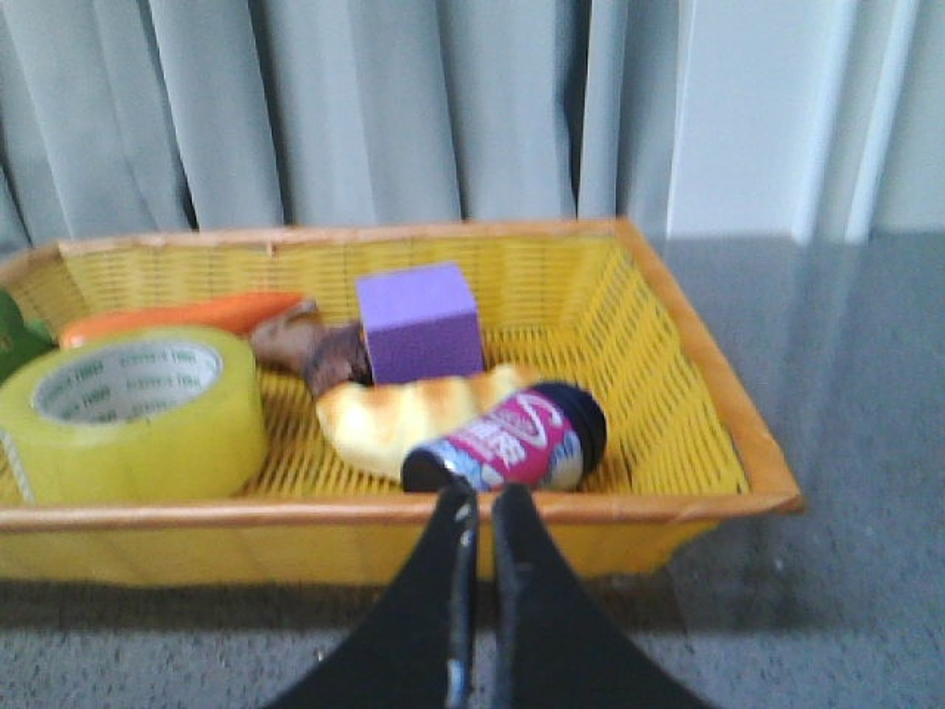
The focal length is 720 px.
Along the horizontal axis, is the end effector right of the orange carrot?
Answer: Yes.
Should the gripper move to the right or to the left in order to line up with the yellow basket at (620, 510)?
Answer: right
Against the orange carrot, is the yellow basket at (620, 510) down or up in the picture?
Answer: down
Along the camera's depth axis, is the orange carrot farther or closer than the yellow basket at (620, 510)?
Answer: farther
